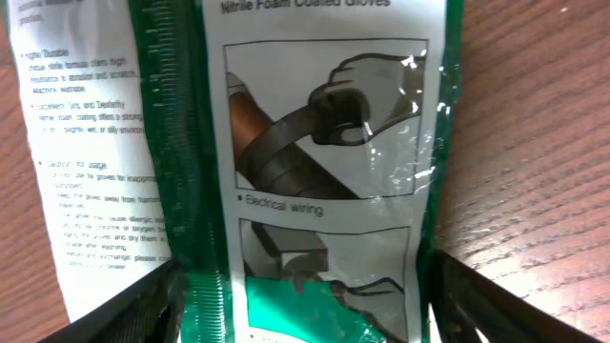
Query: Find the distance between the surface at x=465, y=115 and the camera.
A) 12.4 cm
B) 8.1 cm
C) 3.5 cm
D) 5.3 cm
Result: B)
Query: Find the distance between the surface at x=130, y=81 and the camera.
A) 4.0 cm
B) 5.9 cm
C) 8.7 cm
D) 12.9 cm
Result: C)
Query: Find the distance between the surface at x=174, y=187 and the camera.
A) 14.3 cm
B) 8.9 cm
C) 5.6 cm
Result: B)
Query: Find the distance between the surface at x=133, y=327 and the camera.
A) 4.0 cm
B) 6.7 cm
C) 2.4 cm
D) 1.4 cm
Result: B)
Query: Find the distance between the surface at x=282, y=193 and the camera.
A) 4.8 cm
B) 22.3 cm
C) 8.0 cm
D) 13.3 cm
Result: C)
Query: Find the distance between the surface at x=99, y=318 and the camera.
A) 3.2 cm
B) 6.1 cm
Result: B)
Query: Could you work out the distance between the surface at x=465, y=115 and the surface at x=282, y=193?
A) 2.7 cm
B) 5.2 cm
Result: B)
